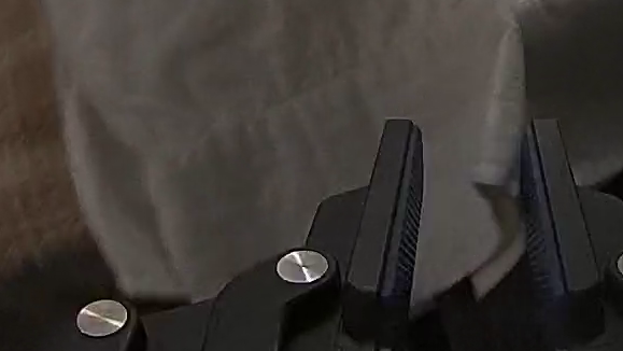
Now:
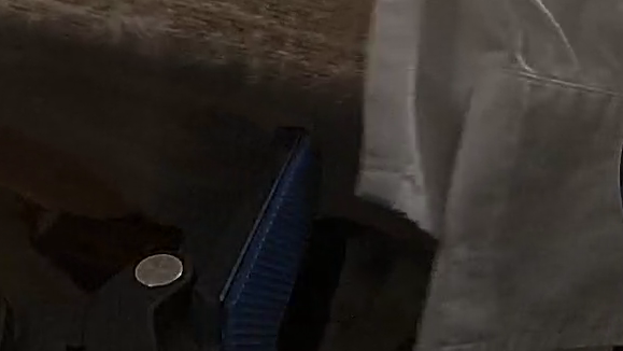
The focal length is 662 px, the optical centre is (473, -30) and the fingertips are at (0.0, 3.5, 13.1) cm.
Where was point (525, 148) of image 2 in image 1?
[195, 204]
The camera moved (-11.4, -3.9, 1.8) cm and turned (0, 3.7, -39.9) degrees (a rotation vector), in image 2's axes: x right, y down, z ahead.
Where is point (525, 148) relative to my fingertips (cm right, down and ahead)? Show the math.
In image 1: (195, 204)
Lens distortion: too large to triangulate
Estimated depth ≈ 13.2 cm
Right of the camera = (x - centre x) · depth / focal length = (525 - 473) · 13.2 / 662 = 1.0 cm
Down from the camera = (y - centre y) · depth / focal length = (148 - (-30)) · 13.2 / 662 = 3.5 cm
Offset = (right, down, depth) - fingertips = (1.0, 3.5, 13.2) - (0.0, 3.5, 13.1) = (1.0, 0.0, 0.1) cm
Between the fingers? yes
